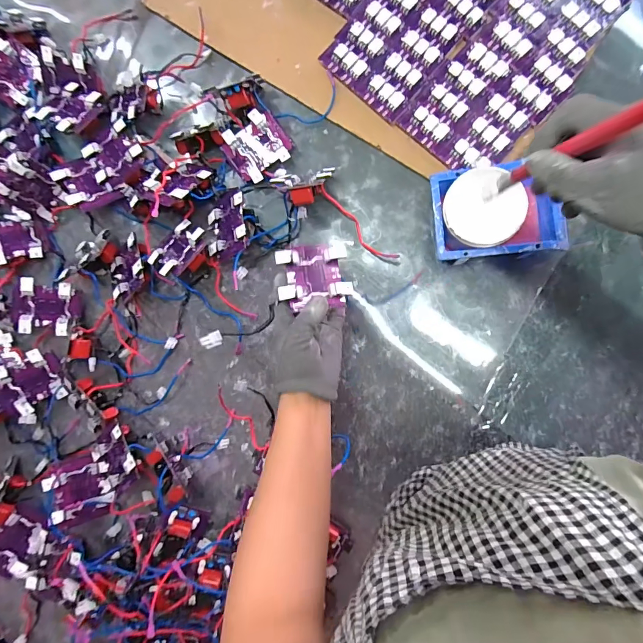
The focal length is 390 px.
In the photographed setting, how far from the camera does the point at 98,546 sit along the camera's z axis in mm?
659

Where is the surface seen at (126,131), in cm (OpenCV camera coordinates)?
(-31.0, -30.5, 62.7)

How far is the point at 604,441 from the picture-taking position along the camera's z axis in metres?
0.507

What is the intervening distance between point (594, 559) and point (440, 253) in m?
0.360

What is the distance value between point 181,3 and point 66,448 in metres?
0.757

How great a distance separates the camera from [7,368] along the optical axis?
2.042 ft

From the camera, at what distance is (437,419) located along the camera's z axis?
1.807ft

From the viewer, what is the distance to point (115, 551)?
613mm

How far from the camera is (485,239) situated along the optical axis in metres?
0.458

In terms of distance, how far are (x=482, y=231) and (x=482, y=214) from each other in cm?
2.1

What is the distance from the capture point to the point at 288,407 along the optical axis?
0.406 meters

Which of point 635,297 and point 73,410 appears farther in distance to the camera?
point 73,410

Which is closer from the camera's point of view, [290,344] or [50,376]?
[290,344]

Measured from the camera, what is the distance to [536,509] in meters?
0.237

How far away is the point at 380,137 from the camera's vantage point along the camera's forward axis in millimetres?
575

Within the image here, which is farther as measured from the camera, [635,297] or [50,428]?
[50,428]

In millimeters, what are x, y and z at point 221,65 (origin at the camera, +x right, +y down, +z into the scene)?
(-164, -425, 637)

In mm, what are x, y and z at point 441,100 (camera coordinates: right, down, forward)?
(177, -324, 546)

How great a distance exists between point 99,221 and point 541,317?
71.7cm

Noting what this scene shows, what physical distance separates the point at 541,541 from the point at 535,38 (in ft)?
2.099

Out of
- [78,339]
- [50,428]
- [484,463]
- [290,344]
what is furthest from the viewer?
[50,428]

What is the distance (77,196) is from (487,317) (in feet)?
2.135

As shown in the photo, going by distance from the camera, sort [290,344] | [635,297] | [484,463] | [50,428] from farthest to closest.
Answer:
[50,428] → [635,297] → [290,344] → [484,463]
